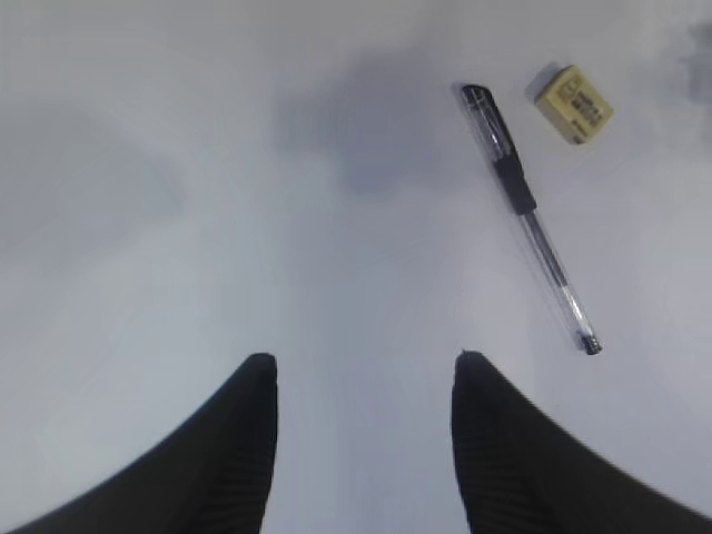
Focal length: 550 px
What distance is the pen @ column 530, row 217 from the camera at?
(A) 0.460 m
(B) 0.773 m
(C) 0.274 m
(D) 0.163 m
(C) 0.274 m

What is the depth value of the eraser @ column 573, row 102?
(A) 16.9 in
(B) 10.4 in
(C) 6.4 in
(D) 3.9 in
(B) 10.4 in

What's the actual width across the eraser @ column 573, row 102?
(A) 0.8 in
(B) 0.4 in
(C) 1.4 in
(C) 1.4 in

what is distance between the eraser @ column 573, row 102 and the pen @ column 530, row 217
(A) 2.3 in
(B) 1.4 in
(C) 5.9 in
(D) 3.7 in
(A) 2.3 in

